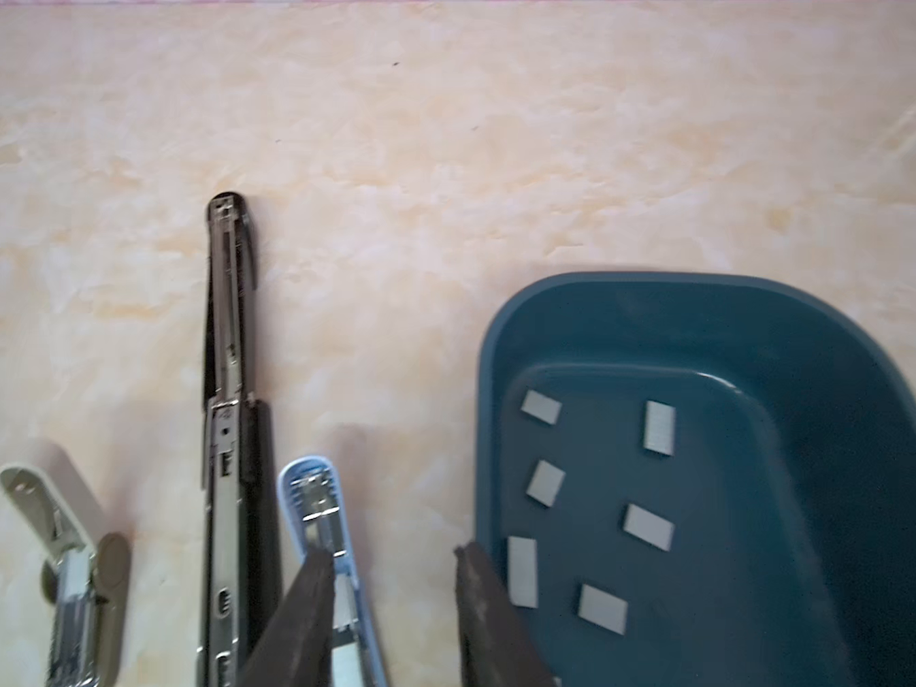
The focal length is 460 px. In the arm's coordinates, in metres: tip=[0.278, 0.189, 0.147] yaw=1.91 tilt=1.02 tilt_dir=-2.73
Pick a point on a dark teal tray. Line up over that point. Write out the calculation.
Dark teal tray: at (488, 393)
Where the gripper would land: (423, 589)
Offset right in the picture ≈ 0.033 m
Offset up in the picture ≈ 0.064 m
Picture right, in the arm's axes = (cos(yaw), sin(yaw)) = (cos(1.91), sin(1.91)) = (-0.333, 0.943)
Picture up, in the arm's axes = (-sin(yaw), cos(yaw)) = (-0.943, -0.333)
Move = offset right × picture right + offset up × picture up = 0.033 × (-0.333, 0.943) + 0.064 × (-0.943, -0.333) = (-0.071, 0.010) m
New position = tip + move = (0.278, 0.189) + (-0.071, 0.010) = (0.207, 0.199) m
Length of the move = √((-0.071)² + 0.010²) = 0.072 m
Lined up before the move (within 0.02 m)? 0.072 ≥ 0.02, so no
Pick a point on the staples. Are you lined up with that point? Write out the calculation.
Staples: at (647, 526)
Where the gripper would land: (423, 589)
Offset right in the picture ≈ 0.106 m
Offset up in the picture ≈ 0.023 m
Picture right, in the arm's axes = (cos(yaw), sin(yaw)) = (cos(1.91), sin(1.91)) = (-0.333, 0.943)
Picture up, in the arm's axes = (-sin(yaw), cos(yaw)) = (-0.943, -0.333)
Move = offset right × picture right + offset up × picture up = 0.106 × (-0.333, 0.943) + 0.023 × (-0.943, -0.333) = (-0.057, 0.092) m
New position = tip + move = (0.278, 0.189) + (-0.057, 0.092) = (0.221, 0.281) m
Length of the move = √((-0.057)² + 0.092²) = 0.108 m
Lined up (within 0.02 m)? 0.108 ≥ 0.02, so no
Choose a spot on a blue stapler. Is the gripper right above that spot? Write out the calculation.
Blue stapler: at (317, 507)
Where the gripper would land: (423, 589)
Offset right in the picture ≈ -0.045 m
Offset up in the picture ≈ 0.030 m
Picture right, in the arm's axes = (cos(yaw), sin(yaw)) = (cos(1.91), sin(1.91)) = (-0.333, 0.943)
Picture up, in the arm's axes = (-sin(yaw), cos(yaw)) = (-0.943, -0.333)
Move = offset right × picture right + offset up × picture up = -0.045 × (-0.333, 0.943) + 0.030 × (-0.943, -0.333) = (-0.013, -0.052) m
New position = tip + move = (0.278, 0.189) + (-0.013, -0.052) = (0.265, 0.137) m
Length of the move = √((-0.013)² + (-0.052)²) = 0.054 m
Lined up (within 0.02 m)? 0.054 ≥ 0.02, so no
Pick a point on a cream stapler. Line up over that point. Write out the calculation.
Cream stapler: at (63, 507)
Where the gripper would land: (423, 589)
Offset right in the picture ≈ -0.153 m
Offset up in the picture ≈ 0.029 m
Picture right, in the arm's axes = (cos(yaw), sin(yaw)) = (cos(1.91), sin(1.91)) = (-0.333, 0.943)
Picture up, in the arm's axes = (-sin(yaw), cos(yaw)) = (-0.943, -0.333)
Move = offset right × picture right + offset up × picture up = -0.153 × (-0.333, 0.943) + 0.029 × (-0.943, -0.333) = (0.024, -0.154) m
New position = tip + move = (0.278, 0.189) + (0.024, -0.154) = (0.302, 0.035) m
Length of the move = √(0.024² + (-0.154)²) = 0.156 m
Lined up before the move (within 0.02 m)? 0.156 ≥ 0.02, so no
